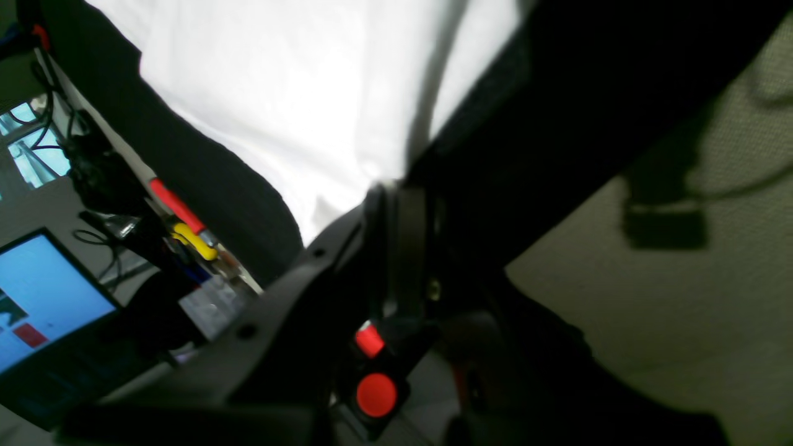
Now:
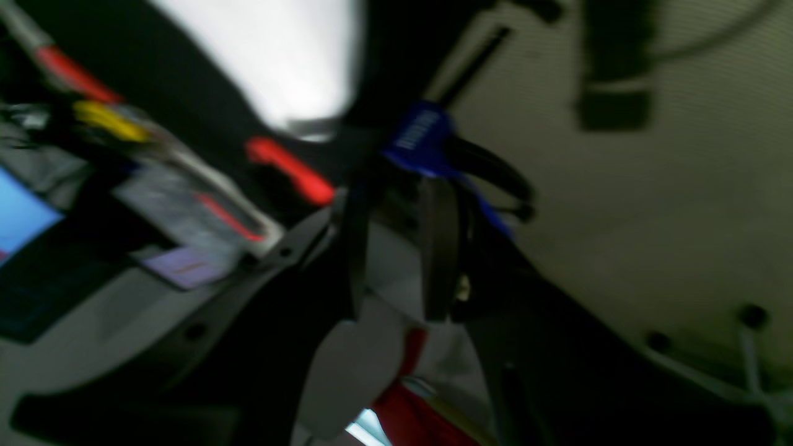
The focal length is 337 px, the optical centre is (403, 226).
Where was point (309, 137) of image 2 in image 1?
hidden
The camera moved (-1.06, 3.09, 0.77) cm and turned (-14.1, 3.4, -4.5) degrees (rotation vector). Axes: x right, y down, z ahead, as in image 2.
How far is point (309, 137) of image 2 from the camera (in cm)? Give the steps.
In image 1: hidden, so can't triangulate
Depth by eye ~ 18.5 cm
